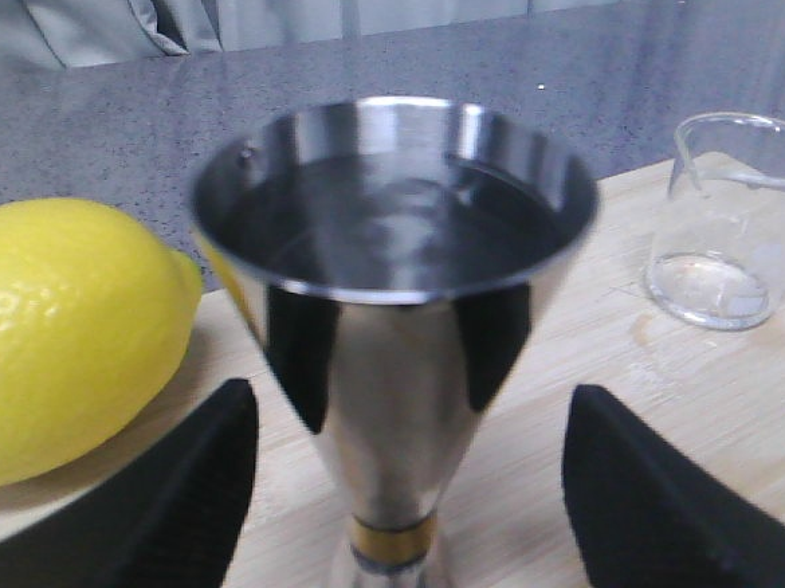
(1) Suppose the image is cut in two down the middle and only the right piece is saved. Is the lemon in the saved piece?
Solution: no
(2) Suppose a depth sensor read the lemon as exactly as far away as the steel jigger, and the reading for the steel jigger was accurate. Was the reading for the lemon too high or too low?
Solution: too low
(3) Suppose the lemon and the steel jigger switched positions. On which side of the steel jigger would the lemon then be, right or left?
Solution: right
